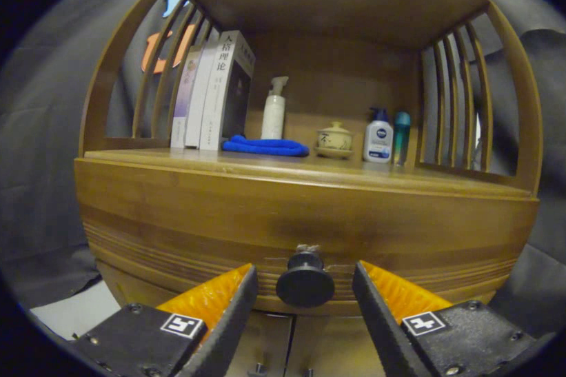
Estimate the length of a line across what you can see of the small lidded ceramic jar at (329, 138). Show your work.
Physical size ~ 6.8 cm
Edge pixels: (317, 137), (351, 141)
Apparent size = sqrt((351 - 317)**2 + (141 - 137)**2) = 34 px
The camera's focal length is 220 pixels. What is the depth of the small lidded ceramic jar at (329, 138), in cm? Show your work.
Distance from the camera = focal length * physical size / apparent size = 220 * 6.8 / 34 = 44.0 cm
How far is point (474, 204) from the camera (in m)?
0.151
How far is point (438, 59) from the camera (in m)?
0.356
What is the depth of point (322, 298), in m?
0.118
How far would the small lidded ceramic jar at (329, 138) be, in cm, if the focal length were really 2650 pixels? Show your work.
Distance from the camera = focal length * physical size / apparent size = 2650 * 6.8 / 34 = 530.0 cm
